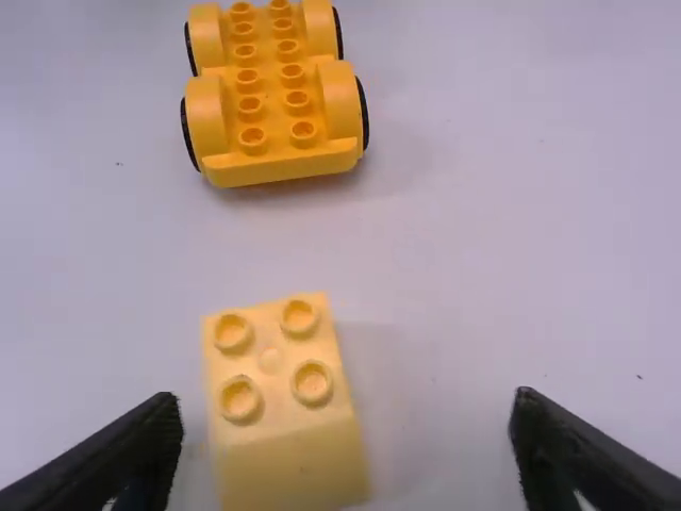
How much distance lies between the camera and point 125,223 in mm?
145

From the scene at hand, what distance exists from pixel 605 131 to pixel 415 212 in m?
0.090

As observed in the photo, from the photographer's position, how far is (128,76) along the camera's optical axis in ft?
0.622

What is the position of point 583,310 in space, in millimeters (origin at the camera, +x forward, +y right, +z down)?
(126, 74, 15)

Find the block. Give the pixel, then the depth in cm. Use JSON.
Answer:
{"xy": [279, 399], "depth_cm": 9.0}

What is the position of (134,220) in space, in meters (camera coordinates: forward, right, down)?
(0.146, -0.073, -0.014)

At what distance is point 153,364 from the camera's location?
0.390ft

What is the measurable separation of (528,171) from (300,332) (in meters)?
0.111

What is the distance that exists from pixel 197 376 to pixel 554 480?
9.0 cm

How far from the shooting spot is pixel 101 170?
0.159 m

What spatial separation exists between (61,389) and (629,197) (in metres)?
0.194

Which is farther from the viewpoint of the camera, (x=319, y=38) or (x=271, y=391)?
(x=319, y=38)

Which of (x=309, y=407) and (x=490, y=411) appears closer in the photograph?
(x=309, y=407)

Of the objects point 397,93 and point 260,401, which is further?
point 397,93

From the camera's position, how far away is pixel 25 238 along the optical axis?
14.2cm

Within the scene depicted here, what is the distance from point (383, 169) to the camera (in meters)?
0.157

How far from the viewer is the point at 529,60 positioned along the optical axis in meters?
0.192

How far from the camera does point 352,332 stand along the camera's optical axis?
0.123 m
